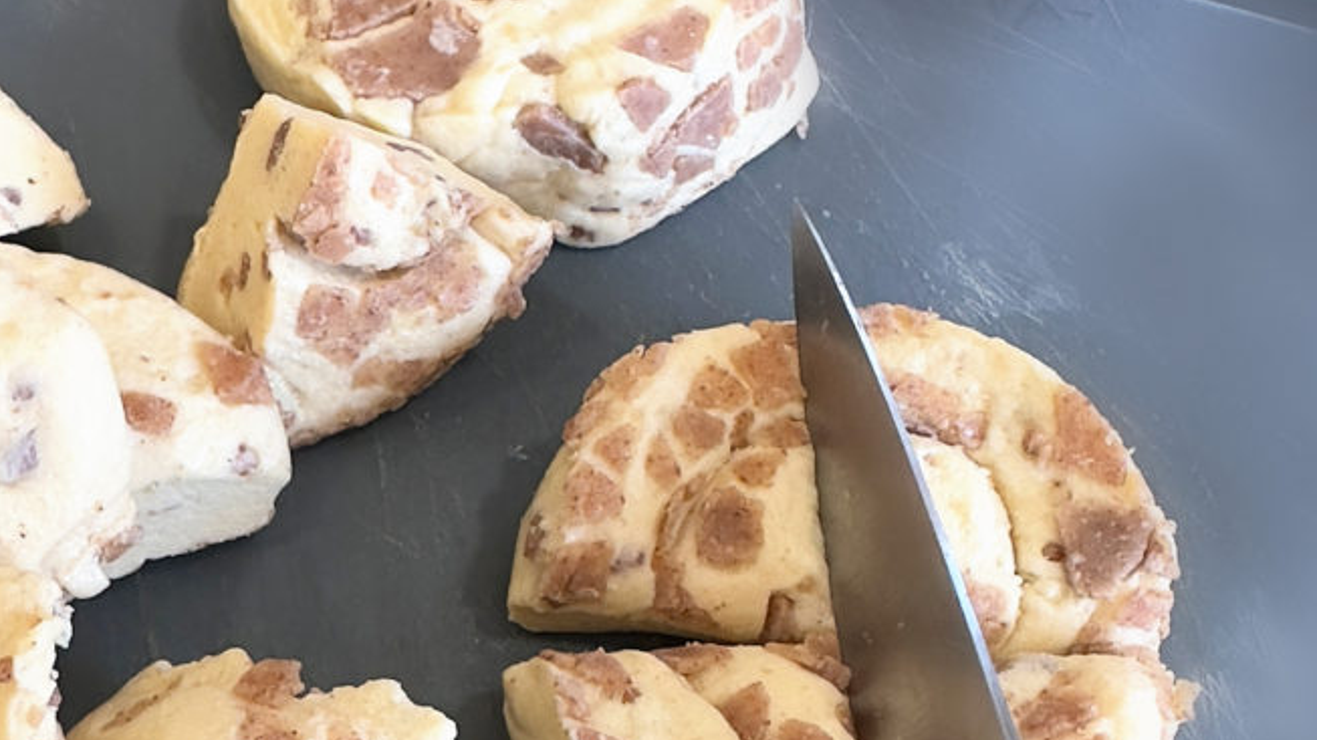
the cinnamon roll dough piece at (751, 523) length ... 64 millimetres
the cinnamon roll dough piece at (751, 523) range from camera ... 301 millimetres
